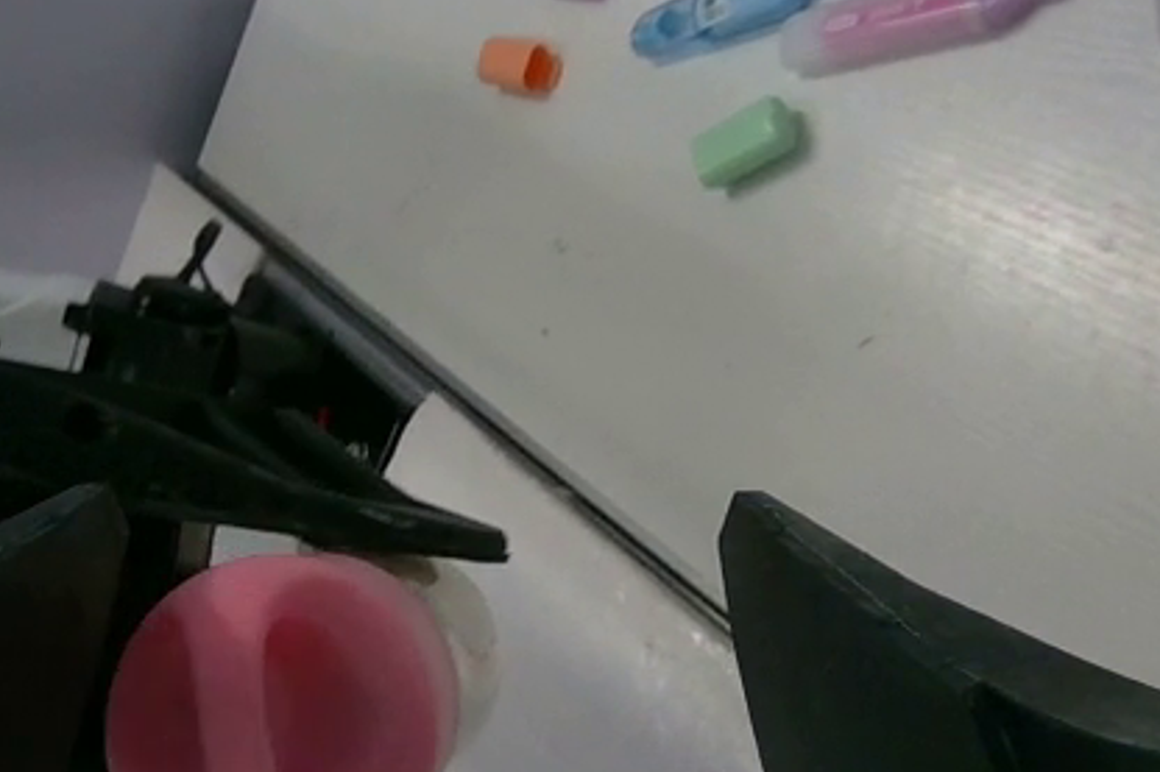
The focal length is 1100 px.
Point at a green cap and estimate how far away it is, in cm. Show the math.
Position in the image: (759, 135)
Edges: (697, 170), (798, 115)
Size in pixels = √((798 - 697)² + (170 - 115)²) = 115 px
True size ≈ 4.3 cm
Depth = focal length × true size / size in pixels = 1100 × 4.3 / 115 = 41.1 cm
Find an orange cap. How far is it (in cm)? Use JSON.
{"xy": [520, 65], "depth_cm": 52.7}
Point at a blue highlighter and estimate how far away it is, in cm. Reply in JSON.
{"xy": [743, 4], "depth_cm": 43.6}
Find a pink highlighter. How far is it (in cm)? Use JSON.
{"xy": [283, 706], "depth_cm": 13.0}
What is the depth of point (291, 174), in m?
0.708
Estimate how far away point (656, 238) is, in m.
0.469
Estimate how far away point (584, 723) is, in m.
0.454
